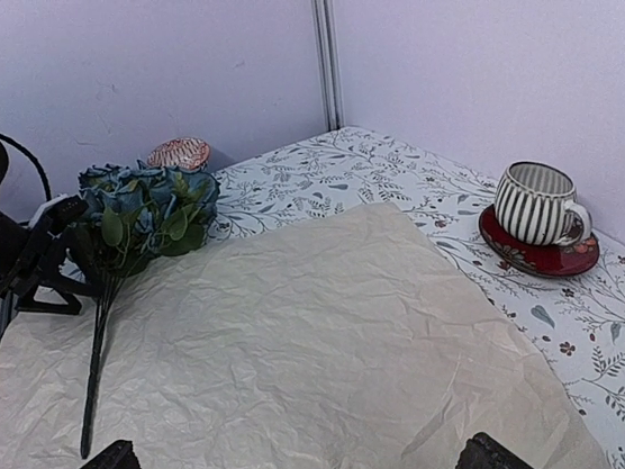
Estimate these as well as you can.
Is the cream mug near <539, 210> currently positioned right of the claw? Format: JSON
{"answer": true}

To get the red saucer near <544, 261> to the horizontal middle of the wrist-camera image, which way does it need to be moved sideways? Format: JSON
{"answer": "left"}

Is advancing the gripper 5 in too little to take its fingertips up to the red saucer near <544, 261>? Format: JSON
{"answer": true}

